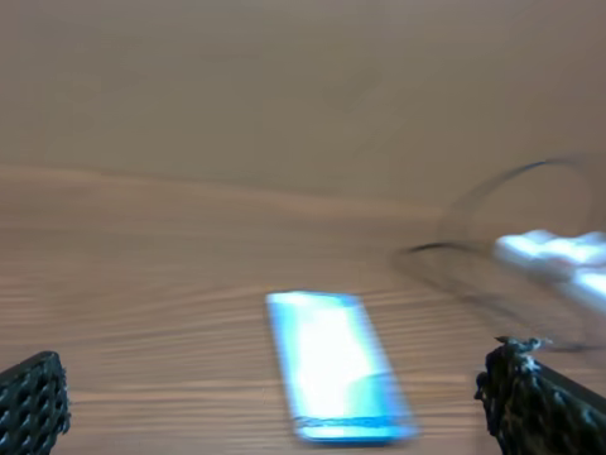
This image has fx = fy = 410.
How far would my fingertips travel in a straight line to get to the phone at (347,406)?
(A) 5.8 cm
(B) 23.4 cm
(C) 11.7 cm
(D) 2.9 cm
(B)
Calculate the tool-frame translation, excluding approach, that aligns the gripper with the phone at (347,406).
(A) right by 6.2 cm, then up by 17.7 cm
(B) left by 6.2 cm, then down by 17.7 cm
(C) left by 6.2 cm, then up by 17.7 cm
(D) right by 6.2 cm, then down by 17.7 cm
(D)
